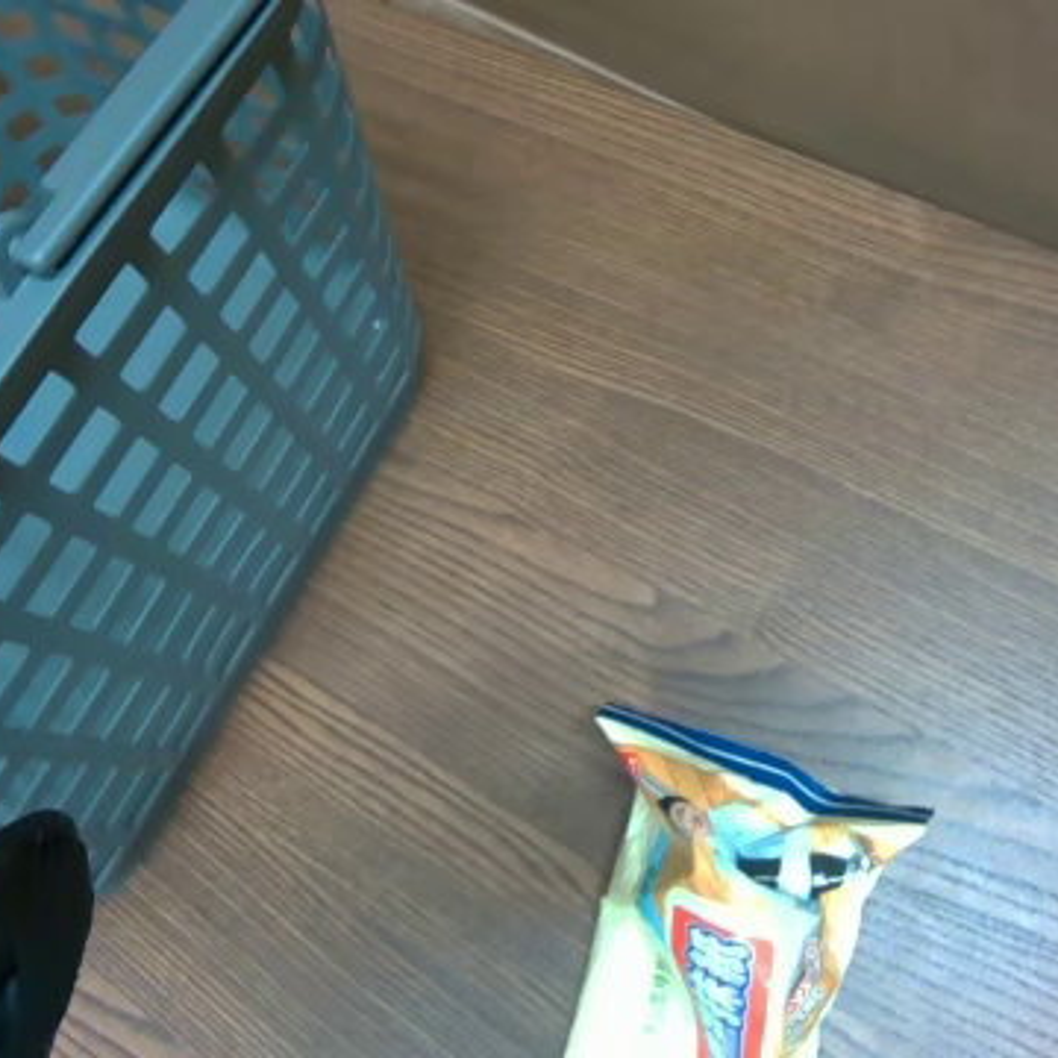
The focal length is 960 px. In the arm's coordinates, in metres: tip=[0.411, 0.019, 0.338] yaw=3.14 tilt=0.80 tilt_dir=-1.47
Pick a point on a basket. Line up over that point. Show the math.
Basket: at (22, 318)
Spot straight below the gripper: (646, 869)
Offset right in the image ~ -0.136 m
Offset up in the image ~ 0.119 m
Image right, in the arm's axes = (cos(yaw), sin(yaw)) = (cos(3.14), sin(3.14)) = (-1.000, 0.002)
Image up, in the arm's axes = (-sin(yaw), cos(yaw)) = (-0.002, -1.000)
Move = offset right * image right + offset up * image up = -0.136 * (-1.000, 0.002) + 0.119 * (-0.002, -1.000) = (0.136, -0.119) m
Goal = tip + move = (0.411, 0.019) + (0.136, -0.119) = (0.547, -0.100) m
Length of the move = sqrt(0.136**2 + (-0.119)**2) = 0.181 m
Lined up before moving (within 0.02 m)? 0.181 >= 0.02, so no
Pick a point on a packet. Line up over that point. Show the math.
Packet: at (753, 850)
Spot straight below the gripper: (646, 869)
Offset right in the image ~ 0.041 m
Offset up in the image ~ 0.007 m
Image right, in the arm's axes = (cos(yaw), sin(yaw)) = (cos(3.14), sin(3.14)) = (-1.000, 0.002)
Image up, in the arm's axes = (-sin(yaw), cos(yaw)) = (-0.002, -1.000)
Move = offset right * image right + offset up * image up = 0.041 * (-1.000, 0.002) + 0.007 * (-0.002, -1.000) = (-0.041, -0.007) m
Goal = tip + move = (0.411, 0.019) + (-0.041, -0.007) = (0.370, 0.012) m
Length of the move = sqrt((-0.041)**2 + (-0.007)**2) = 0.042 m
Lined up before moving (within 0.02 m)? 0.042 >= 0.02, so no
